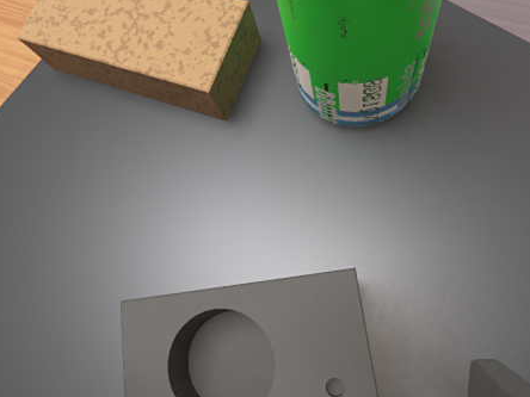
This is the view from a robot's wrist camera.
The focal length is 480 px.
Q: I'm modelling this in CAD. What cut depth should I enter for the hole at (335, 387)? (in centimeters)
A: 0.4
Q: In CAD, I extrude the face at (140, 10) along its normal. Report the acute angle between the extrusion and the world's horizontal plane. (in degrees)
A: 90
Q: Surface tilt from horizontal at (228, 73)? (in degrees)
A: 90
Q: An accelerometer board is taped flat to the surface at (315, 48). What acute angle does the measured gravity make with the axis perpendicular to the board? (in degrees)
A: 90
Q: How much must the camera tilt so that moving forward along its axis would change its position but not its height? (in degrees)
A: 72
